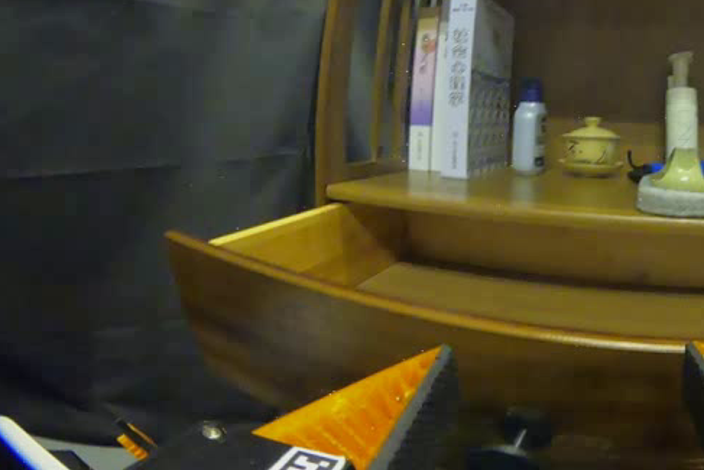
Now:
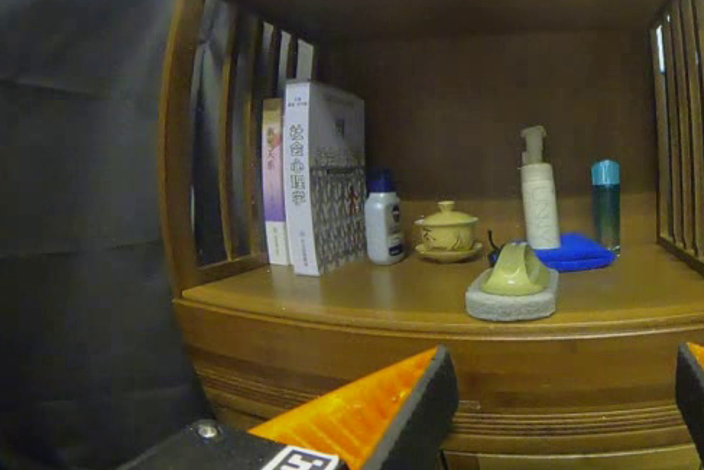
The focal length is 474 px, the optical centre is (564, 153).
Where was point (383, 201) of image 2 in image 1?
[533, 111]
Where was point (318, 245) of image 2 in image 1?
[470, 147]
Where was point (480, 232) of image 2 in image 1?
[622, 150]
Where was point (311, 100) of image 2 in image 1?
[477, 6]
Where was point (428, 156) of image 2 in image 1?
[565, 81]
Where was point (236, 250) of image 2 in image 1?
[379, 152]
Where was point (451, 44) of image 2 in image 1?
out of view
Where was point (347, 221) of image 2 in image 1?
[493, 130]
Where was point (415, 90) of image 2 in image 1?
[563, 16]
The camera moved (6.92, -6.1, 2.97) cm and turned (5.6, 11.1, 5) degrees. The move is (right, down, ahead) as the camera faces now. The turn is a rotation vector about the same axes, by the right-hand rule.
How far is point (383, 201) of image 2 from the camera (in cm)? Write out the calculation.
Same point in image 1: (533, 111)
Lens distortion: too large to triangulate
Estimated depth ≈ 55.8 cm
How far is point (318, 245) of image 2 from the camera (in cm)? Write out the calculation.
Same point in image 1: (470, 147)
Lens distortion: too large to triangulate
Estimated depth ≈ 48.5 cm
